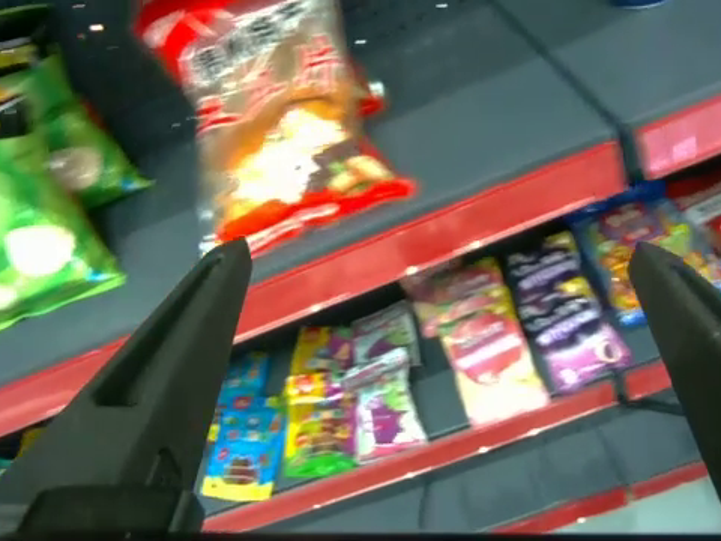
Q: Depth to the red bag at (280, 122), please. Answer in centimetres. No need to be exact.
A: Close to 40 centimetres.
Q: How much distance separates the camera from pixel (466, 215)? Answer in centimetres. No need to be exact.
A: Roughly 38 centimetres from the viewpoint.
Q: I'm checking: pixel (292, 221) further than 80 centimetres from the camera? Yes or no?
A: No
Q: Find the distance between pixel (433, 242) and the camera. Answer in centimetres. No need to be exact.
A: Roughly 38 centimetres.
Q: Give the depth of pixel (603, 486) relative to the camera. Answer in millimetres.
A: 906 millimetres, roughly.
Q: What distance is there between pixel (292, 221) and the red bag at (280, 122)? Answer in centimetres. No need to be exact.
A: That's roughly 8 centimetres.
